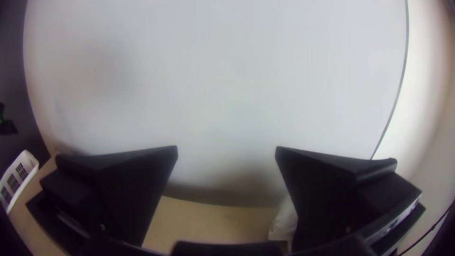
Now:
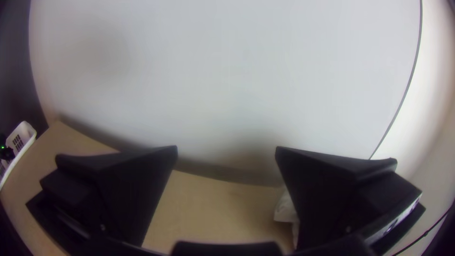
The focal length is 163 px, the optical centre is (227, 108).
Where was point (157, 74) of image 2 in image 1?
[147, 109]
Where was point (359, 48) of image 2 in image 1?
[344, 63]
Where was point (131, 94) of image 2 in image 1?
[126, 127]
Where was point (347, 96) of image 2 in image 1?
[335, 112]
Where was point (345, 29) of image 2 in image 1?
[328, 46]
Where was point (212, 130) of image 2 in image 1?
[205, 158]
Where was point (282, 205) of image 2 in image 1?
[276, 225]
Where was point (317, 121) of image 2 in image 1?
[307, 140]
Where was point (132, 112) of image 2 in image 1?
[129, 144]
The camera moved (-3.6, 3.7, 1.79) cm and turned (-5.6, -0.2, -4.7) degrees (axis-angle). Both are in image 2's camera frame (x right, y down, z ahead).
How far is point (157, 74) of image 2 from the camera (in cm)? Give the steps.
Match in image 1: (147, 109)
Lens distortion: too large to triangulate
Depth ≈ 43.5 cm
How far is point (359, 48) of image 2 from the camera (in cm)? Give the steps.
Match in image 1: (344, 63)
Lens distortion: too large to triangulate
Depth ≈ 32.5 cm
